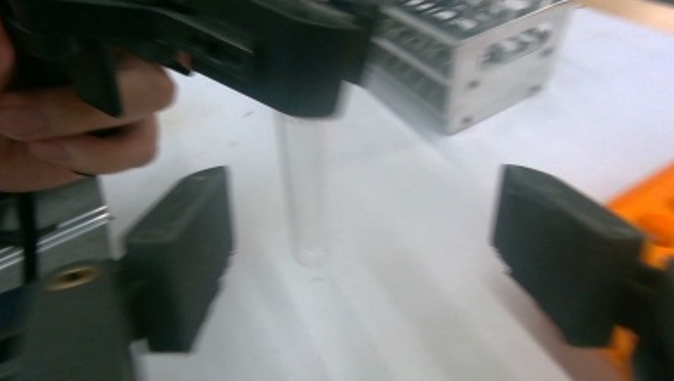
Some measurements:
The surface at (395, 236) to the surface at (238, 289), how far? ~9.7 cm
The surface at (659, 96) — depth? ~28.9 cm
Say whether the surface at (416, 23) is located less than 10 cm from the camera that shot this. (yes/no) No
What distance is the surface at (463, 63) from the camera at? ~24.7 cm
